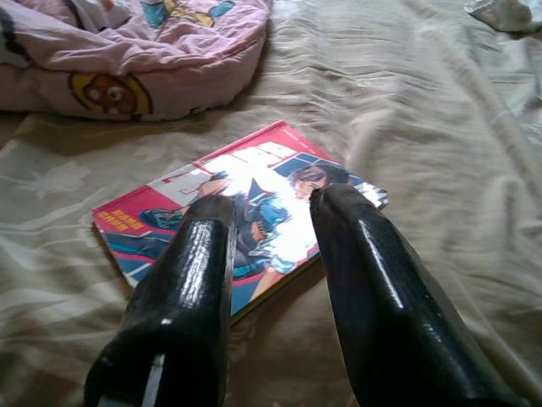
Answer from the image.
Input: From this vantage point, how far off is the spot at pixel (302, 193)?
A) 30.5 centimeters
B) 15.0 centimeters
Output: A
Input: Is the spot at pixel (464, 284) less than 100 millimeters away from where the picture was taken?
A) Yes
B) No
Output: B
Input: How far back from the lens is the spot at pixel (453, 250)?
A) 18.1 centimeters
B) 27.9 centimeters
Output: B
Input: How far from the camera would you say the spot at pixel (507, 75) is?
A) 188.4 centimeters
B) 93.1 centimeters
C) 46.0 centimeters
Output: C
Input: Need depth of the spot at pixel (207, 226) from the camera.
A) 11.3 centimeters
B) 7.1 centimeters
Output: B
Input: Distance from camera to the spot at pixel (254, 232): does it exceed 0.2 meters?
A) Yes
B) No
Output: A
